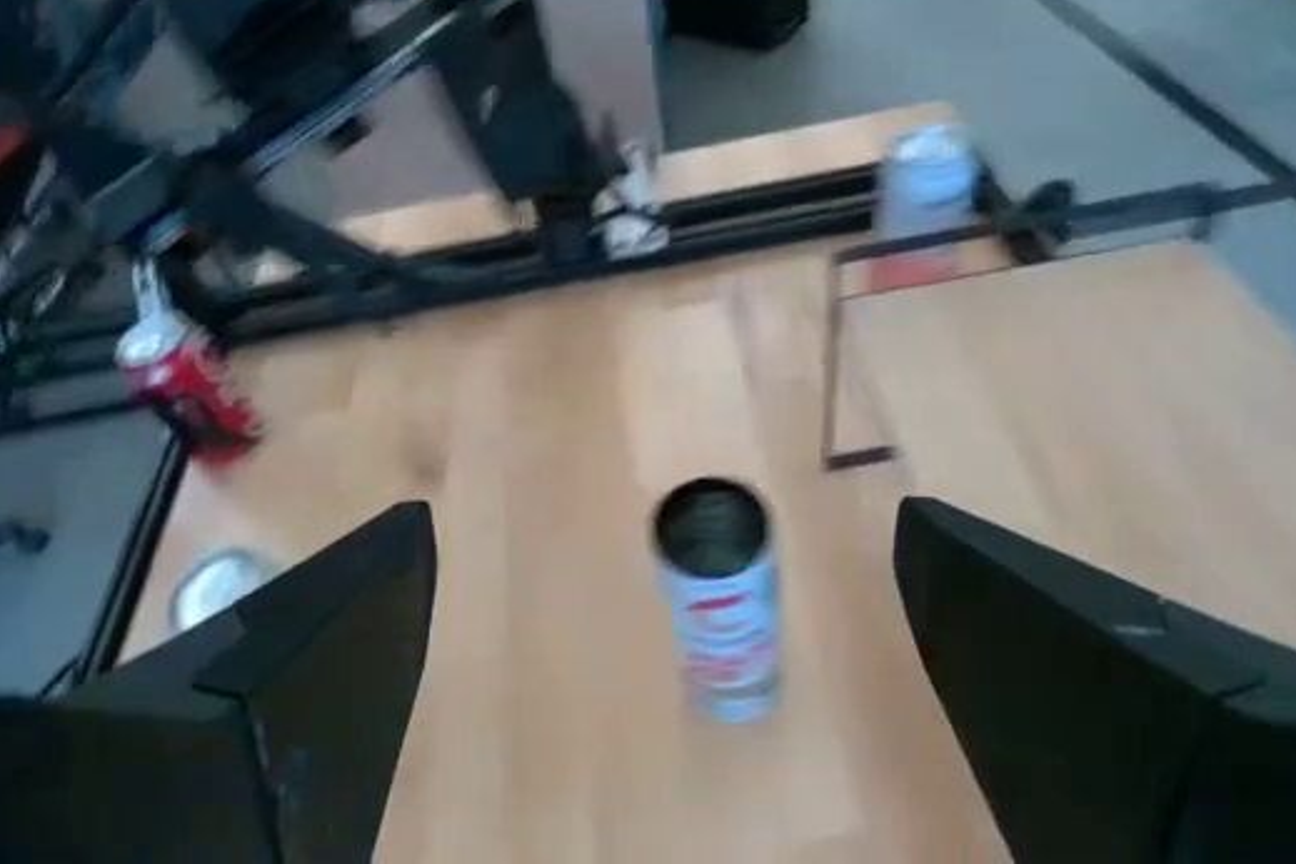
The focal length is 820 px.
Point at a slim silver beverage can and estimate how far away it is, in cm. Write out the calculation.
Position in the image: (223, 580)
Endpoints: (170, 610), (260, 556)
Apparent size = √((260 − 170)² + (610 − 556)²) = 105 px
True size ≈ 5.3 cm
Depth = focal length × true size / apparent size = 820 × 5.3 / 105 = 41.4 cm
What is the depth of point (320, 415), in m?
0.702
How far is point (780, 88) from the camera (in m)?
2.435
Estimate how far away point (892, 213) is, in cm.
61.5
